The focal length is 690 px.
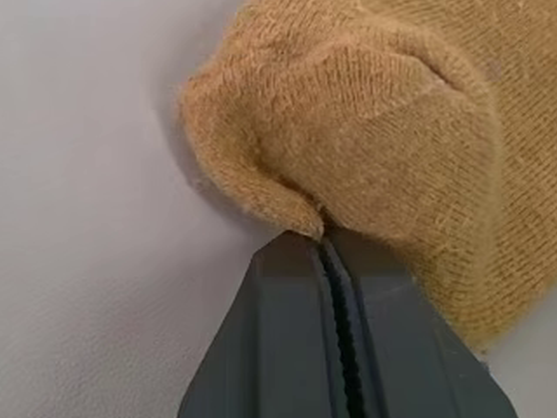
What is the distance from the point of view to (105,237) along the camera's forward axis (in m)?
0.094

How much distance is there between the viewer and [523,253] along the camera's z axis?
108 mm

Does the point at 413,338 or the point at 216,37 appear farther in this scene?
the point at 216,37

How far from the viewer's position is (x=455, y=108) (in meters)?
0.092

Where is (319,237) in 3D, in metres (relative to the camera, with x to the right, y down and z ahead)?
(0.005, 0.004, 0.092)

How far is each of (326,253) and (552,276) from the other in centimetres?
4.4

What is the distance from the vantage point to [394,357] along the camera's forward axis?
0.069 meters

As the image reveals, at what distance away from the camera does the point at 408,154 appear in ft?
0.294

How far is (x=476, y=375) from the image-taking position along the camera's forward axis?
0.069m

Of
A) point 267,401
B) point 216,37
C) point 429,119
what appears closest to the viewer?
point 267,401

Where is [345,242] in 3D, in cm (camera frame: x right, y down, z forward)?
(0.8, 0.4, 8.8)

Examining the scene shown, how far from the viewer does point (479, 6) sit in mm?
129

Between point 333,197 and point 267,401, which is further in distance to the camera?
point 333,197

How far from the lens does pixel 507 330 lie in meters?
0.106

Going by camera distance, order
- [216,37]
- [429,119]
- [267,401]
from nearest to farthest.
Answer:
1. [267,401]
2. [429,119]
3. [216,37]

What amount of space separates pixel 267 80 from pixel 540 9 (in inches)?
2.59

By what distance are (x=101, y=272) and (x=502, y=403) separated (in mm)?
53

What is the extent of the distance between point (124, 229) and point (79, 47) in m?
0.031

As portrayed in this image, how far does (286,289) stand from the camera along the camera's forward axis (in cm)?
7.6

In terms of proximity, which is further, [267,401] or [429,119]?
[429,119]

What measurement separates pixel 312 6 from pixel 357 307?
0.171 feet

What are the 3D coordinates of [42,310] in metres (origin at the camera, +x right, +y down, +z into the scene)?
(-0.030, 0.013, 0.087)

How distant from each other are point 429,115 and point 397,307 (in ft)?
0.093
